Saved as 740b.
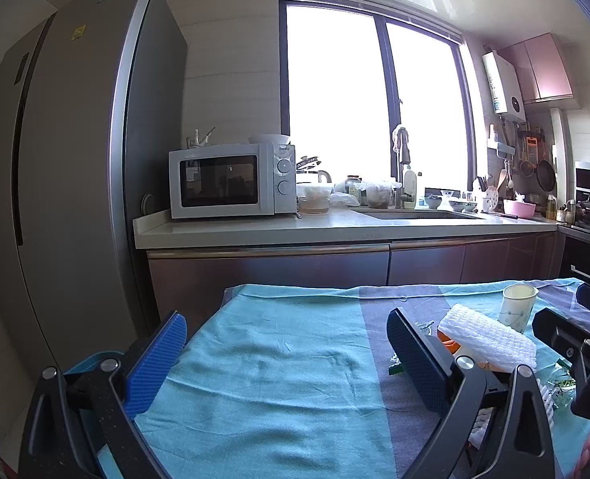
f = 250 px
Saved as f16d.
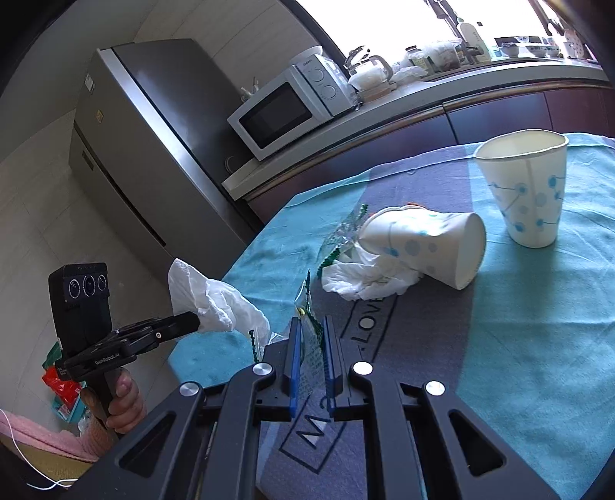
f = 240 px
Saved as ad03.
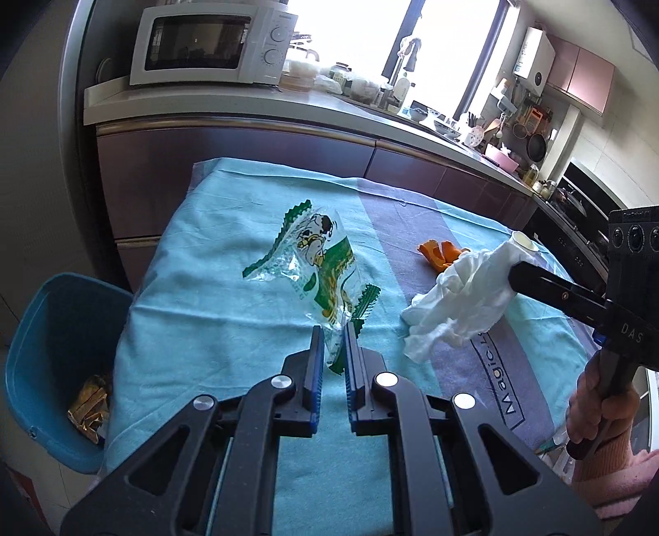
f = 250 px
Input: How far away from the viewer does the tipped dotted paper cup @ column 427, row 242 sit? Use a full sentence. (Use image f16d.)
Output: The tipped dotted paper cup @ column 427, row 242 lies at roughly 136 mm from the camera.
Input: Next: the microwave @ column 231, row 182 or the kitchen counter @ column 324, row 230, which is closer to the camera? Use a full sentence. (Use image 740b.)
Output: Between the microwave @ column 231, row 182 and the kitchen counter @ column 324, row 230, the one that comes first in depth is the kitchen counter.
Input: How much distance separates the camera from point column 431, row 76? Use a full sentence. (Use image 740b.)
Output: The camera sees point column 431, row 76 at a depth of 1322 mm.
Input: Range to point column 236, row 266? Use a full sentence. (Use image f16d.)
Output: From where the picture was taken, point column 236, row 266 is about 439 mm away.
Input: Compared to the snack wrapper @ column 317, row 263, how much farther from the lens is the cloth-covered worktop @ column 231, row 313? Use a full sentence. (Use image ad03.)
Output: Taking the snack wrapper @ column 317, row 263 as the reference, the cloth-covered worktop @ column 231, row 313 is farther away by 70 mm.
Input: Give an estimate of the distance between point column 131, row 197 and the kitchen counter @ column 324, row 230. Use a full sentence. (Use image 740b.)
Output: The distance of point column 131, row 197 from the kitchen counter @ column 324, row 230 is about 580 mm.
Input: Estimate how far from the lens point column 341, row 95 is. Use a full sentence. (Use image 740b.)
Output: The camera sees point column 341, row 95 at a depth of 1286 mm.
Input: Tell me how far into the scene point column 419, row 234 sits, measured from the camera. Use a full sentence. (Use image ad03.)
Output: The range from the camera to point column 419, row 234 is 356 mm.
